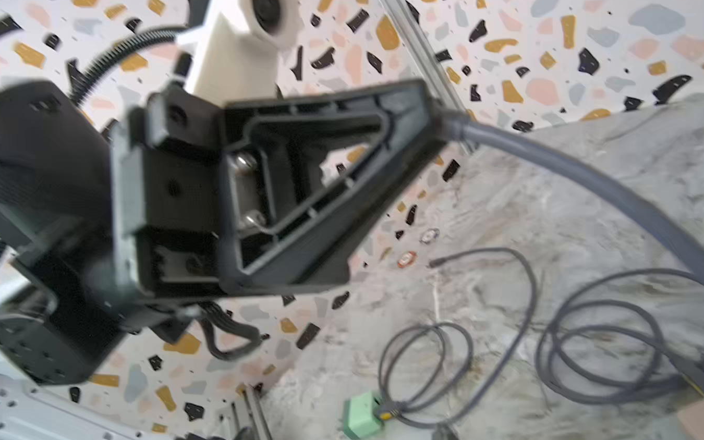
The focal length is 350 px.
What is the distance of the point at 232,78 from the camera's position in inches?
6.14

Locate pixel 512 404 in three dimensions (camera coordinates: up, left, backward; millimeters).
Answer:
(-167, -155, -332)

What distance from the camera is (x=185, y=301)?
0.377 ft

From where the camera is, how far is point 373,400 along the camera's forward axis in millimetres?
417

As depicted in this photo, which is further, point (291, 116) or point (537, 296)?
point (537, 296)

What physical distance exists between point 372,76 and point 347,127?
2.343ft

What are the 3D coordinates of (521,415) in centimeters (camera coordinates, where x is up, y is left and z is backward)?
(-17.0, -15.8, -31.9)

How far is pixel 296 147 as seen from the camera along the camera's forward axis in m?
0.14

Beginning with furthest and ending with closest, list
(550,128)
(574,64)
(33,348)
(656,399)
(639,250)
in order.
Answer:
1. (550,128)
2. (574,64)
3. (639,250)
4. (656,399)
5. (33,348)

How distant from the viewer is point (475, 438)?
0.33 meters

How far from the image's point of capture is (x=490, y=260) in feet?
1.66

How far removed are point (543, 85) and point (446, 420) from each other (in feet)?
1.92

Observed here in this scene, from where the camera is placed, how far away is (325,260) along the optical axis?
0.410 ft

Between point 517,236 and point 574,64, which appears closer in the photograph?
point 517,236

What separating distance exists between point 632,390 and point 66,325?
39.1cm

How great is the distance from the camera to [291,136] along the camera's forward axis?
0.13m

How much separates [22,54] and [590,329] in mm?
837

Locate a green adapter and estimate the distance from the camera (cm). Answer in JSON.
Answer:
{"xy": [361, 416], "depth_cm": 40.4}
